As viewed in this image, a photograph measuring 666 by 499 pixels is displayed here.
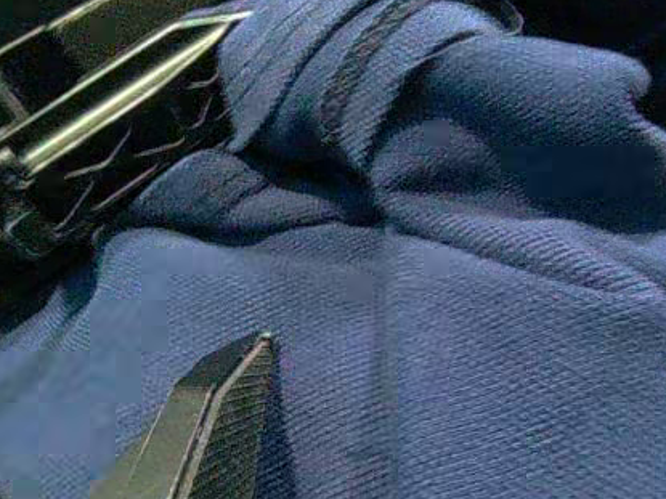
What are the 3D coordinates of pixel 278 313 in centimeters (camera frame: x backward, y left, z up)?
(-11.6, 0.9, -1.1)

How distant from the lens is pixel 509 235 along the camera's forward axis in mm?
95

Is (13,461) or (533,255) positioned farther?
(13,461)

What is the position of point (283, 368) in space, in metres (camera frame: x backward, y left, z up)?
(-0.107, 0.008, -0.020)

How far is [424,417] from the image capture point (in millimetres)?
83

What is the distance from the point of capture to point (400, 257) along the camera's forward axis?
106mm

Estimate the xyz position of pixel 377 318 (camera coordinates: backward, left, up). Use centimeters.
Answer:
(-10.8, -0.8, -1.2)

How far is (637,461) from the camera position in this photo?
77 mm

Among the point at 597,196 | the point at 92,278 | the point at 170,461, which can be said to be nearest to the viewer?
the point at 170,461

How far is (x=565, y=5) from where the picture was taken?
0.116 metres

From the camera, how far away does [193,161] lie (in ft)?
0.459

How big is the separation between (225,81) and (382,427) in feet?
0.261

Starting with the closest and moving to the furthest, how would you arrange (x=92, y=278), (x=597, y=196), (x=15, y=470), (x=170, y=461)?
(x=170, y=461) < (x=597, y=196) < (x=15, y=470) < (x=92, y=278)

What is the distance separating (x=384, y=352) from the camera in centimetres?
9.9

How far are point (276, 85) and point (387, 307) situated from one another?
0.049m

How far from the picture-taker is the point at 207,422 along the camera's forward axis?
0.083 meters

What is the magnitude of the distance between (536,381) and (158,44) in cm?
10.3

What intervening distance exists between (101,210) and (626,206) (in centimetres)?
10.3

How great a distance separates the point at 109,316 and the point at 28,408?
24 millimetres

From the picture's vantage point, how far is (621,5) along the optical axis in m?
0.115

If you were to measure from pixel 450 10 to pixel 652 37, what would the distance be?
43 mm

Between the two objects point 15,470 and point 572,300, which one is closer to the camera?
point 572,300

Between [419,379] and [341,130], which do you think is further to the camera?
[341,130]
